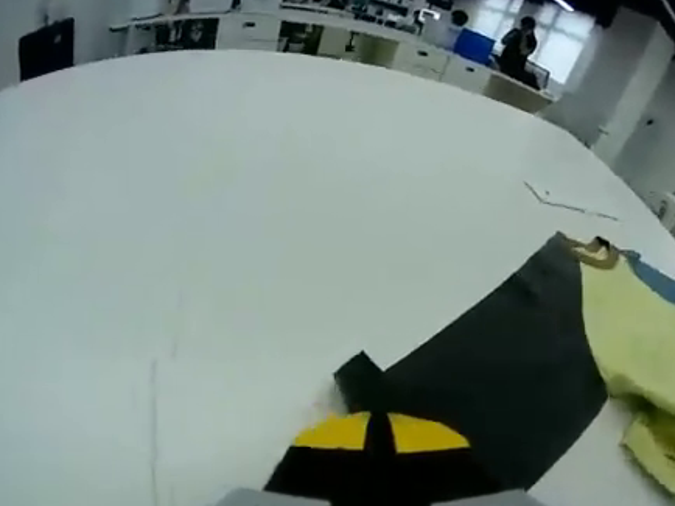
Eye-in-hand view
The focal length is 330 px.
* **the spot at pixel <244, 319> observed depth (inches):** 8
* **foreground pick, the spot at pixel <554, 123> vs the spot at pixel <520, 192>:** spot at pixel <520, 192>
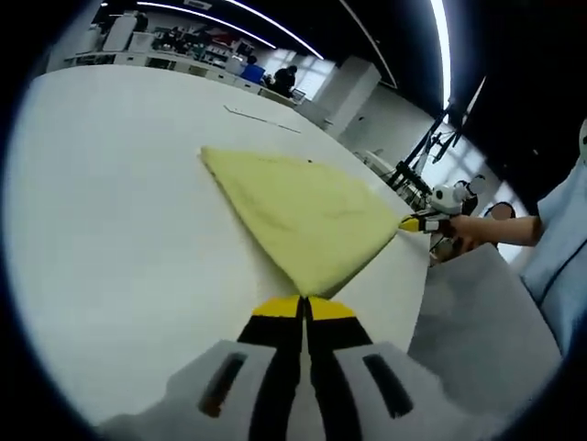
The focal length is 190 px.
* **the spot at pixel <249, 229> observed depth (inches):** 7
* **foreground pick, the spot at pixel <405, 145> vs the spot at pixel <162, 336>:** spot at pixel <162, 336>
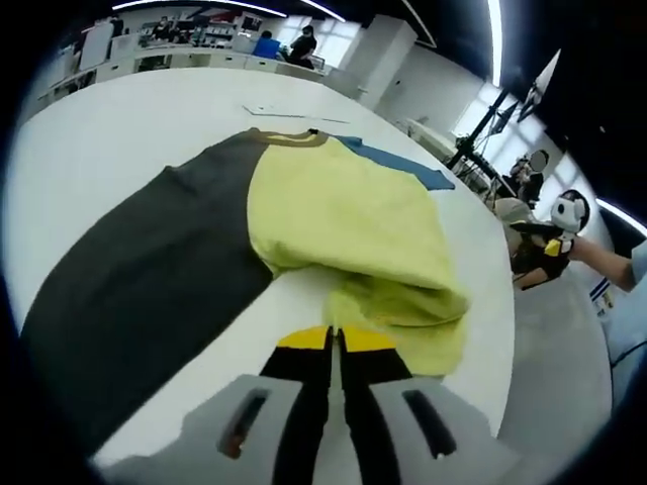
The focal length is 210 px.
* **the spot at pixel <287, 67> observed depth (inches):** 75
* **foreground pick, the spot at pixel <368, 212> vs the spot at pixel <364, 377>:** spot at pixel <364, 377>
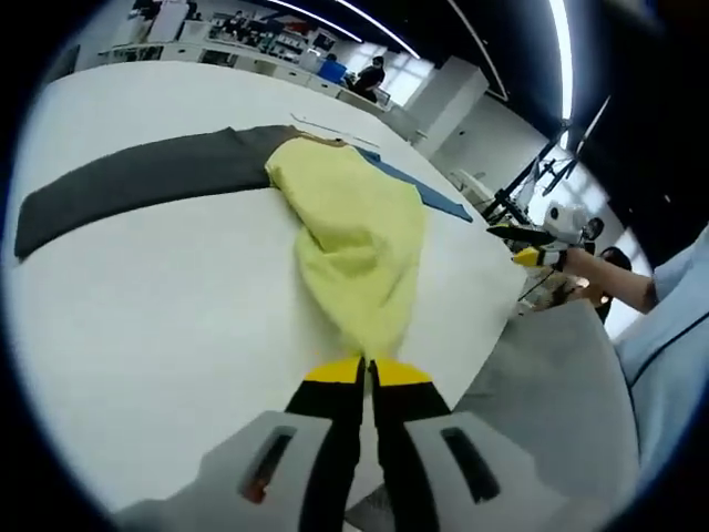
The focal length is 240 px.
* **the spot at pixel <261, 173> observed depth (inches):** 9
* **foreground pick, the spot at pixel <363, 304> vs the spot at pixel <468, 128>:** spot at pixel <363, 304>
